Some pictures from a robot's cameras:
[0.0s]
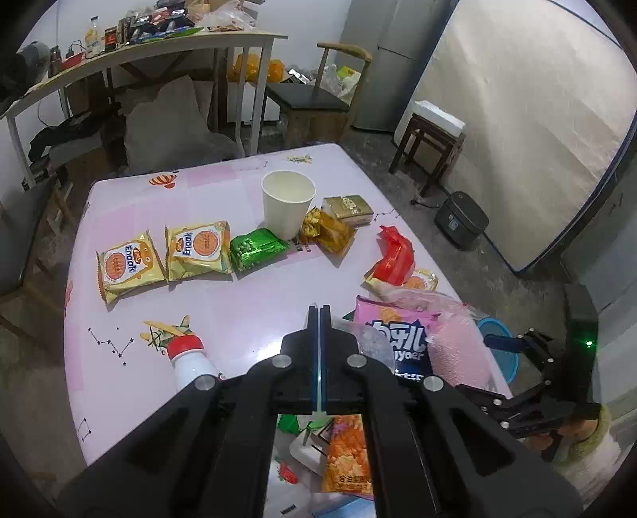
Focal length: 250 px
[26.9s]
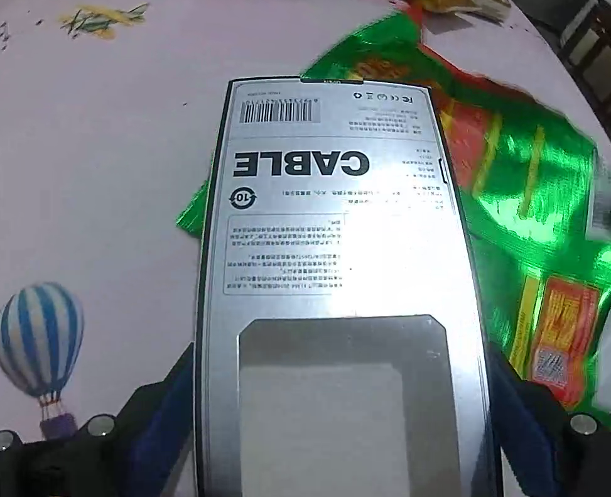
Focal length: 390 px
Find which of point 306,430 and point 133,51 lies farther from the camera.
point 133,51

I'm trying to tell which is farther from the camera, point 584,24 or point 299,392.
point 584,24

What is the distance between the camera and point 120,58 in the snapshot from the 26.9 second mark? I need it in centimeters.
17.9 centimeters

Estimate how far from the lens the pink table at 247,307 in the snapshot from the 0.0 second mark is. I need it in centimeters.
27.9 centimeters

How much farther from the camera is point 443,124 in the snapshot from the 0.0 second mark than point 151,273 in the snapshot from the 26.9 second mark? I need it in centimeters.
96.2 centimeters

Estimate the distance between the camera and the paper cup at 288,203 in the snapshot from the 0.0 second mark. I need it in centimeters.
28.8 centimeters

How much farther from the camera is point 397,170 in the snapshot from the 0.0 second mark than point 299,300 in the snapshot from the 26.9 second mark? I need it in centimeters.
145.7 centimeters

